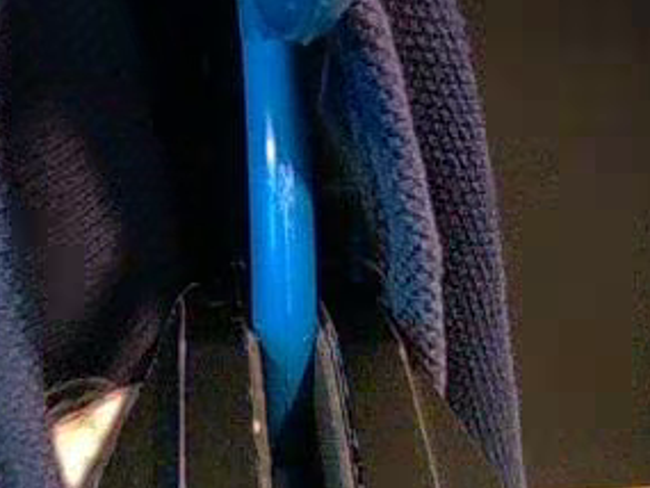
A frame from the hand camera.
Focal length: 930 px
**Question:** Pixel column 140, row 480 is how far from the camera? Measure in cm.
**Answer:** Close to 7.4 cm.

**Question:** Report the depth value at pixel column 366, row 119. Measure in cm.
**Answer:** Its depth is about 9.0 cm.

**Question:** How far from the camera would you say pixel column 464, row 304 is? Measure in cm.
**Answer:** Maybe 10.7 cm.

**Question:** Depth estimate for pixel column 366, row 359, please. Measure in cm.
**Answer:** Depth: 8.6 cm.

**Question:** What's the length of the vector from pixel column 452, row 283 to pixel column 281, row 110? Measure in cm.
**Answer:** Close to 3.0 cm.

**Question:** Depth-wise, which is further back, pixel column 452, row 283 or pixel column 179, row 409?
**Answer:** Pixel column 452, row 283.

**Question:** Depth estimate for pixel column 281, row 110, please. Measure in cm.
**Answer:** It's about 8.8 cm away.

